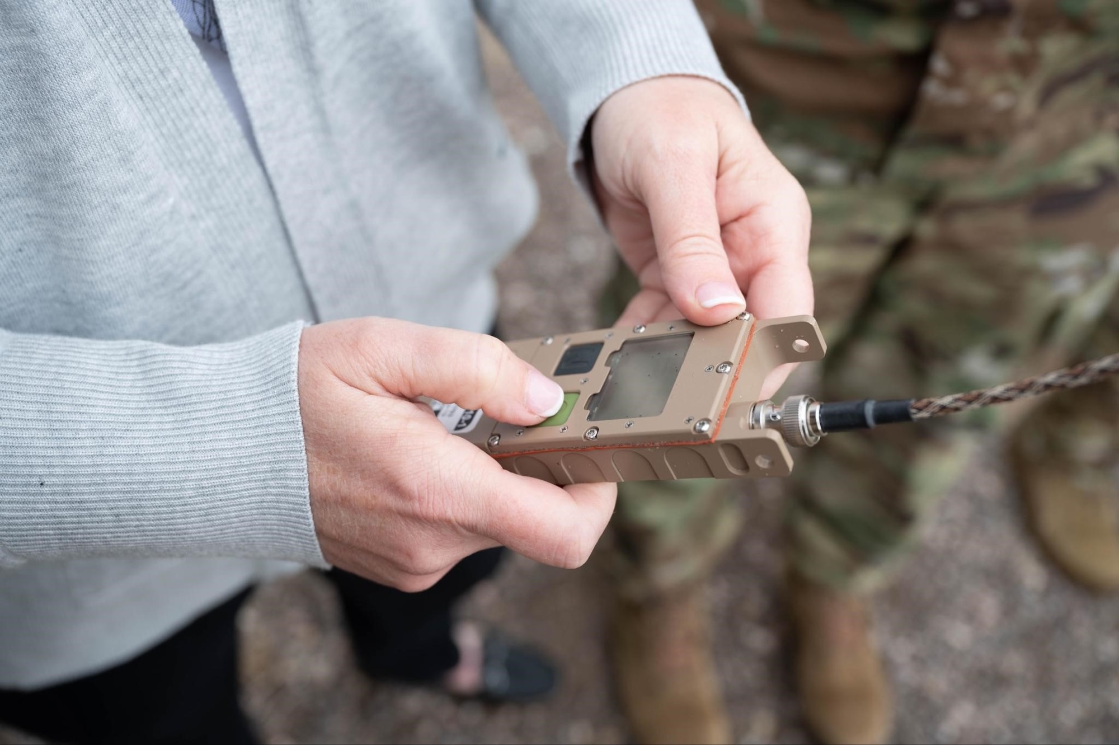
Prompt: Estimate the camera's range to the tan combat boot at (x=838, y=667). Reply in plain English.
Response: Depth: 113.9 centimetres.

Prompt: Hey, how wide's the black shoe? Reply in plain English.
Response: Just about 8.4 centimetres.

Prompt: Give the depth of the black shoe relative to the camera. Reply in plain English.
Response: Its depth is about 116.8 centimetres.

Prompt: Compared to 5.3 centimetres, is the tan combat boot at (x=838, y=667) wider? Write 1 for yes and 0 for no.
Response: 1

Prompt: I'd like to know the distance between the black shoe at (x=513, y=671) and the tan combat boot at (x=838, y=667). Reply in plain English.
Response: Straight line: 33.8 centimetres.

